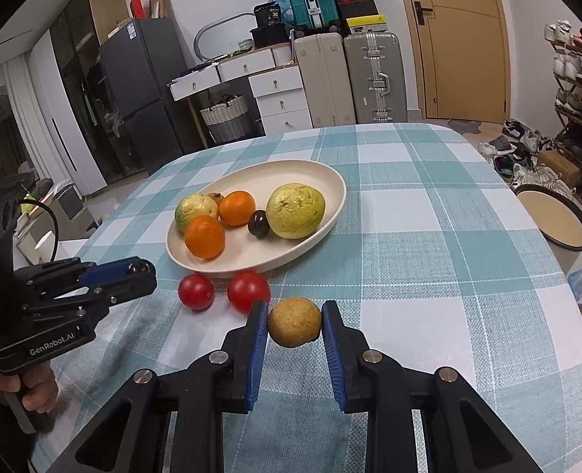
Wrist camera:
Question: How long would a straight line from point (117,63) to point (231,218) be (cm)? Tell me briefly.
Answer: Estimated: 255.5 cm.

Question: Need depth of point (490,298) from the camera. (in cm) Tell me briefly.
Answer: Depth: 13.7 cm.

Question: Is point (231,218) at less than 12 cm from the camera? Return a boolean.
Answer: false

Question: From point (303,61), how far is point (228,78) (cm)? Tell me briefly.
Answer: About 56.6 cm, straight-line.

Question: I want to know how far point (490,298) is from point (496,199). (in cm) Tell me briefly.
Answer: Somewhere around 14.4 cm.

